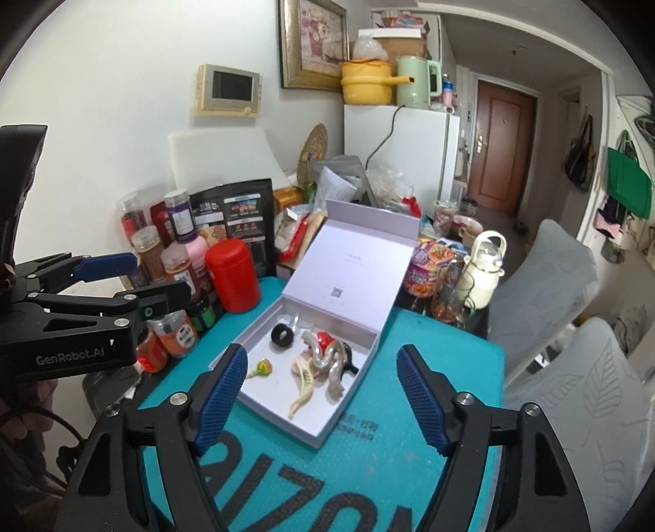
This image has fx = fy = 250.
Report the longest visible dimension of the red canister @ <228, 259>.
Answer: About 16.8 centimeters.
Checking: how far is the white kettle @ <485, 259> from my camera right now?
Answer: Close to 48.1 centimeters.
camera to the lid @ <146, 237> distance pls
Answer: Roughly 40.0 centimeters from the viewpoint.
